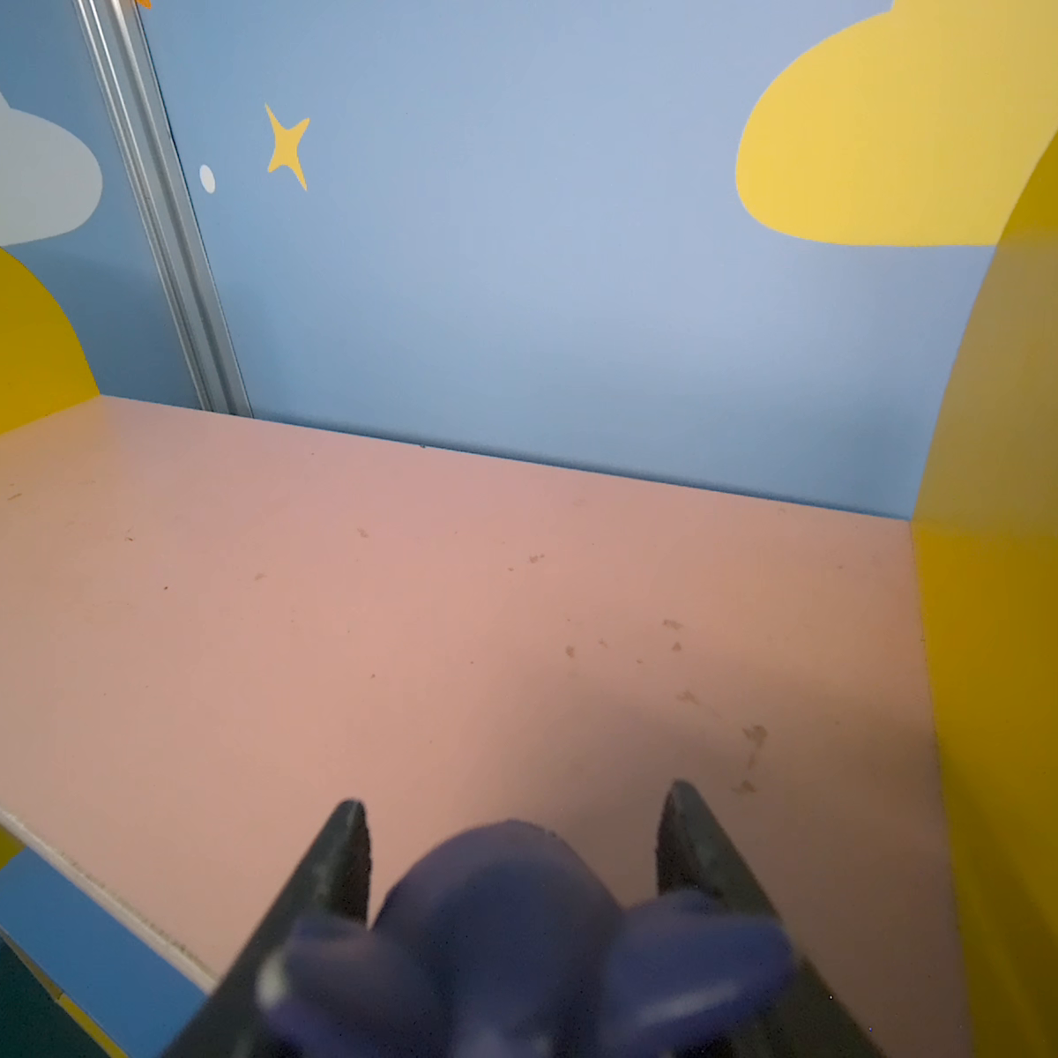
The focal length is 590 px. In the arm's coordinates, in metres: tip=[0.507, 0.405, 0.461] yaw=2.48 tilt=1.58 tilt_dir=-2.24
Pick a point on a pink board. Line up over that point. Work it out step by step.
Pink board: at (375, 597)
Where the gripper would land: (507, 956)
Offset right in the picture ≈ -0.041 m
Offset up in the picture ≈ 0.102 m
Picture right, in the arm's axes = (cos(yaw), sin(yaw)) = (cos(2.48), sin(2.48)) = (-0.789, 0.614)
Picture up, in the arm's axes = (-sin(yaw), cos(yaw)) = (-0.614, -0.789)
Move = offset right × picture right + offset up × picture up = -0.041 × (-0.789, 0.614) + 0.102 × (-0.614, -0.789) = (-0.030, -0.106) m
Goal = tip + move = (0.507, 0.405) + (-0.030, -0.106) = (0.477, 0.299) m
Distance to move = √((-0.030)² + (-0.106)²) = 0.110 m
Lined up before moving (within 0.02 m)? 0.110 ≥ 0.02, so no
